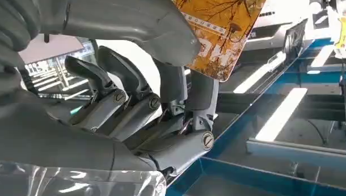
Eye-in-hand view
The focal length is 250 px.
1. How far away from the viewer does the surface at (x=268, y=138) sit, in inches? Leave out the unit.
98
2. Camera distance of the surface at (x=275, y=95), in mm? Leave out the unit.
3681
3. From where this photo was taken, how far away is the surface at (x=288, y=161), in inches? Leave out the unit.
89
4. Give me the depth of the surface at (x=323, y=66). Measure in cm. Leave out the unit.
360
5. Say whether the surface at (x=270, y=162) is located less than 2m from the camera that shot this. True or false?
false
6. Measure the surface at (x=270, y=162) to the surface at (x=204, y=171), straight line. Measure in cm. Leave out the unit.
66
